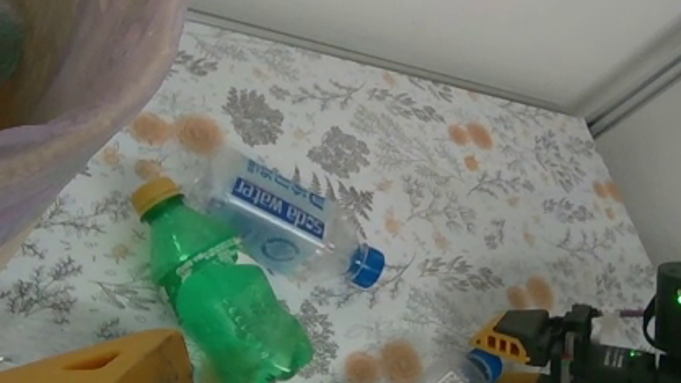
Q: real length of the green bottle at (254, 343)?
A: Approx. 6.1 inches.
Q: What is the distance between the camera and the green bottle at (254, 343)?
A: Approx. 15.9 inches.
